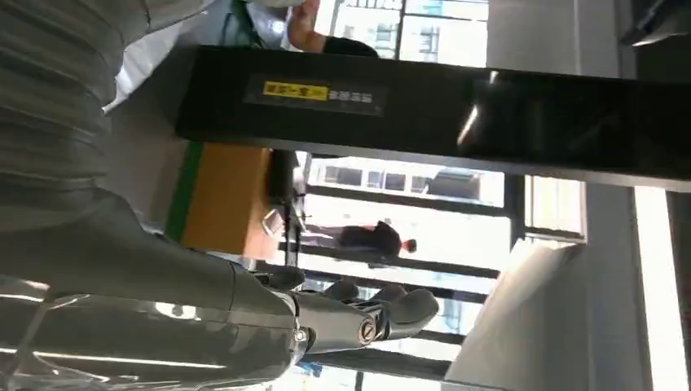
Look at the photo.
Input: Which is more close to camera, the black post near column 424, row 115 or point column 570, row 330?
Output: the black post near column 424, row 115
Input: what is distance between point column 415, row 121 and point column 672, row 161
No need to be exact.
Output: 0.3m
